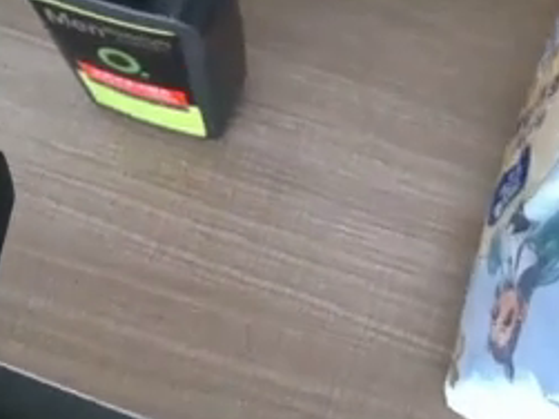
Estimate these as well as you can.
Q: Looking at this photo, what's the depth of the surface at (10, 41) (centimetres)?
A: I'd say 32.7 centimetres.
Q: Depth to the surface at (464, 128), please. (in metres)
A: It's about 0.319 metres away.
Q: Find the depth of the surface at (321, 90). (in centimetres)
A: 32.2 centimetres from the camera.
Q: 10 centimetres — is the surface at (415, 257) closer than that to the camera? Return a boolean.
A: False
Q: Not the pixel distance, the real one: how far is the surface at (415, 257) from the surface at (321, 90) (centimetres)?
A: Close to 8.3 centimetres.
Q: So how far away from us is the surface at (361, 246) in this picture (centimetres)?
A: It's 30.5 centimetres away.
